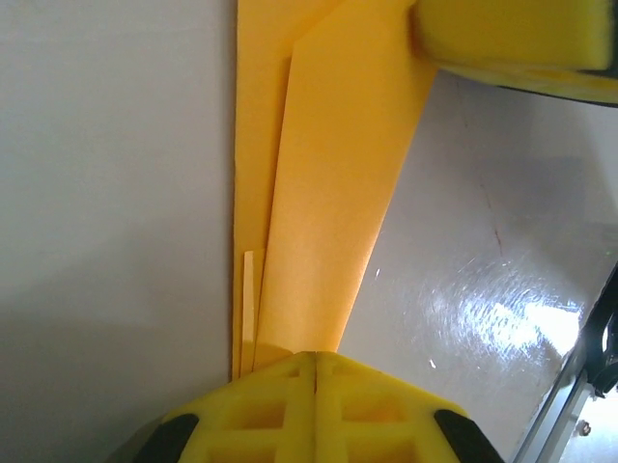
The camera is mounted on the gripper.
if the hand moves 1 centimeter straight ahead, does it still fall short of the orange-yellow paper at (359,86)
Yes
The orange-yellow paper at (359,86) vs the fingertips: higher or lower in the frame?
Higher
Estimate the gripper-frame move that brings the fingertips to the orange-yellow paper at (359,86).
1.0 cm to the right; 6.4 cm up; 2.6 cm forward
